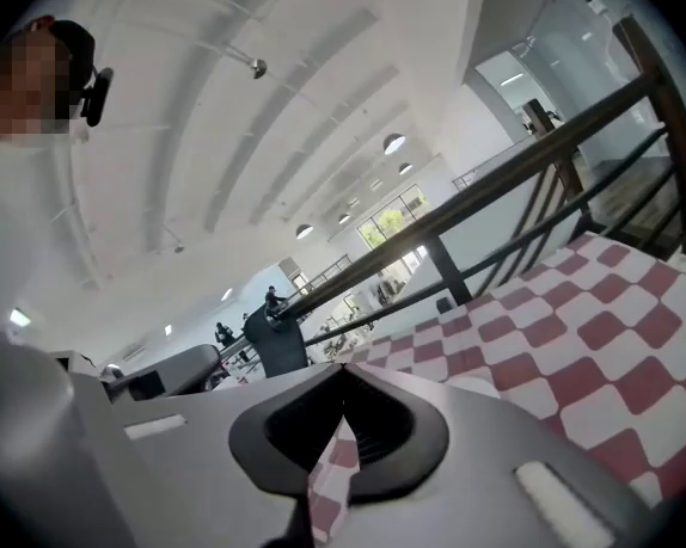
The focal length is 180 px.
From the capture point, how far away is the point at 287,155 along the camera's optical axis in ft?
11.334

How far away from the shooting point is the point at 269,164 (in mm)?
3343

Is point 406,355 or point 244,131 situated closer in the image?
point 406,355

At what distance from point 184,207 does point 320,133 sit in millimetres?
3150

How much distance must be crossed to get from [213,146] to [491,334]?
3.693 meters

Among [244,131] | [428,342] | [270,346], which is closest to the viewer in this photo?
[428,342]

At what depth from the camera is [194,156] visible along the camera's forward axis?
2042mm

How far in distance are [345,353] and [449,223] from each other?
624mm

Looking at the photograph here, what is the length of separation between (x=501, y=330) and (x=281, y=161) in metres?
4.469

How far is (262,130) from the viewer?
7.979 ft

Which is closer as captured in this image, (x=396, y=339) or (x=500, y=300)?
(x=500, y=300)

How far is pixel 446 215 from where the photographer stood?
1.583 feet

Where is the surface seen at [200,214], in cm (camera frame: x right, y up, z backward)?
(-305.5, 127.2, -321.3)

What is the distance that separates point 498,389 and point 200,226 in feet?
16.394

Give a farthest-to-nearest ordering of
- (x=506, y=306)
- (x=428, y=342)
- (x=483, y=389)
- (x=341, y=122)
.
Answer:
(x=341, y=122) → (x=428, y=342) → (x=506, y=306) → (x=483, y=389)

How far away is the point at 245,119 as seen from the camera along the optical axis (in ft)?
7.043

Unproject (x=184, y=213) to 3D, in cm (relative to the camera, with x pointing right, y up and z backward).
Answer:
(-310.7, 118.9, -281.5)

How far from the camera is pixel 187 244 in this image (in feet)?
10.944

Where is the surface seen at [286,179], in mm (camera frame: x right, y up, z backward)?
(-1377, 2279, -4001)

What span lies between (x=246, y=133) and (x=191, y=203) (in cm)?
167.9

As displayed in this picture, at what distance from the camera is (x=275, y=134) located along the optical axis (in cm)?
270.0

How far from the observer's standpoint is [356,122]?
3.397 meters

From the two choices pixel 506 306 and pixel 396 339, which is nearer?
pixel 506 306
